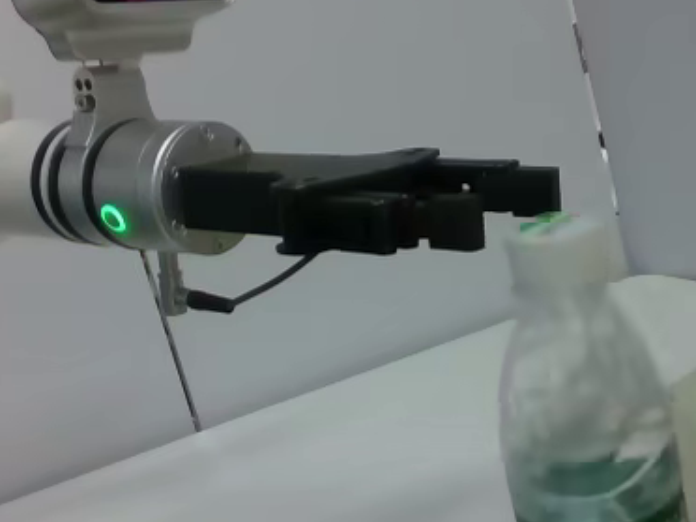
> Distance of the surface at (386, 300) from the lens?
36.3 inches
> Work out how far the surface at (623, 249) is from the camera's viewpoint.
39.2 inches
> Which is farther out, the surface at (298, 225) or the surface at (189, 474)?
the surface at (189, 474)
